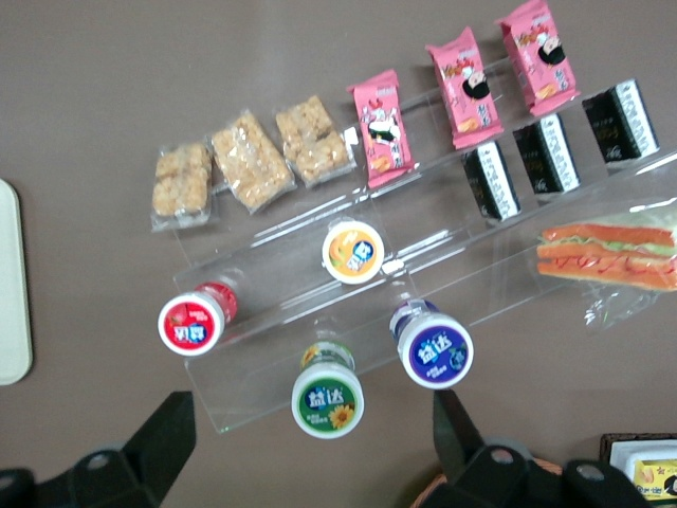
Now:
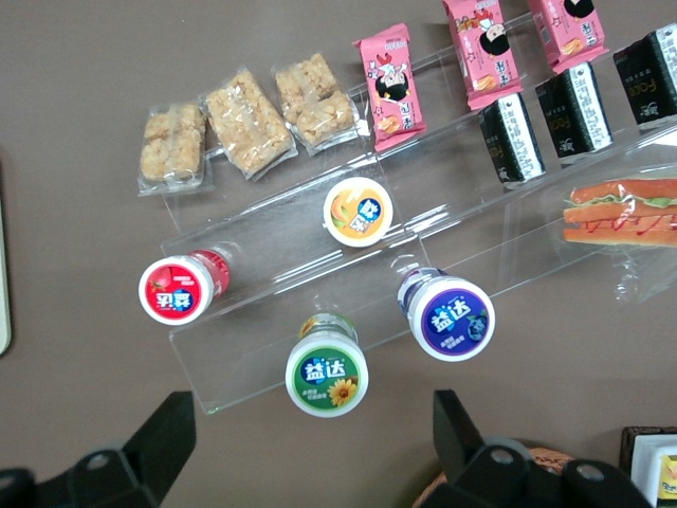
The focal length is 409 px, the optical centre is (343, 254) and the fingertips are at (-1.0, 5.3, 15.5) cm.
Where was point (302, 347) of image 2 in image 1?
[305, 378]
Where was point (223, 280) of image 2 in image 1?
[232, 310]
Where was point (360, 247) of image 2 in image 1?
[355, 283]
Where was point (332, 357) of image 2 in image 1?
[332, 386]
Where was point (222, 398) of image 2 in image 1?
[232, 418]
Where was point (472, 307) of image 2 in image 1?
[453, 341]
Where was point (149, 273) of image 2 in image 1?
[167, 310]
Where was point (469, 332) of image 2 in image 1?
[450, 363]
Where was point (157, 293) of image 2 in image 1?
[174, 327]
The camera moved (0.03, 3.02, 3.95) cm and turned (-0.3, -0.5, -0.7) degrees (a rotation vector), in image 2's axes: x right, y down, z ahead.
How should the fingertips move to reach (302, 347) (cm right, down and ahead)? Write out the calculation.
Same point in image 1: (305, 378)
Lens distortion: small
Corrected for the turn = (305, 378) rotated by (0.3, 0.5, 0.7) degrees = (307, 375)
Parallax in y = 375 - 347 = 28 px
Pixels from centre = 375 - 254 = 121 px
Depth = (focal length · move down - pixels from centre · move ahead) / parallax = (409 · 3.02 - 121 · 3.95) / 28 = (1235.18 - 477.95) / 28 = 757.23 / 28 = 27.0 cm
Right of the camera = (x - centre x) · depth / focal length = (302 - 343) · 27.0 / 409 = -2.7 cm
Down from the camera = (y - centre y) · depth / focal length = (347 - 254) · 27.0 / 409 = 6.1 cm
From the fingertips = (right, down, depth) - fingertips = (-2.7, 6.1, 27.0) - (-1.0, 5.3, 15.5) = (-1.7, 0.8, 11.5) cm
Between the fingers? no
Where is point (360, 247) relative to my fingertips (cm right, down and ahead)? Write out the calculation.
Same point in image 1: (355, 283)
Lens distortion: small
Corrected for the turn = (355, 283) rotated by (0.3, 0.5, 0.7) degrees = (358, 281)
Parallax in y = 281 - 247 = 34 px
Pixels from centre = 281 - 254 = 27 px
Depth = (focal length · move down - pixels from centre · move ahead) / parallax = (409 · 3.02 - 27 · 3.95) / 34 = (1235.18 - 106.65) / 34 = 1128.53 / 34 = 33.2 cm
Right of the camera = (x - centre x) · depth / focal length = (360 - 343) · 33.2 / 409 = 1.4 cm
Down from the camera = (y - centre y) · depth / focal length = (247 - 254) · 33.2 / 409 = -0.6 cm
From the fingertips = (right, down, depth) - fingertips = (1.4, -0.6, 33.2) - (-1.0, 5.3, 15.5) = (2.4, -5.9, 17.7) cm
Between the fingers? no
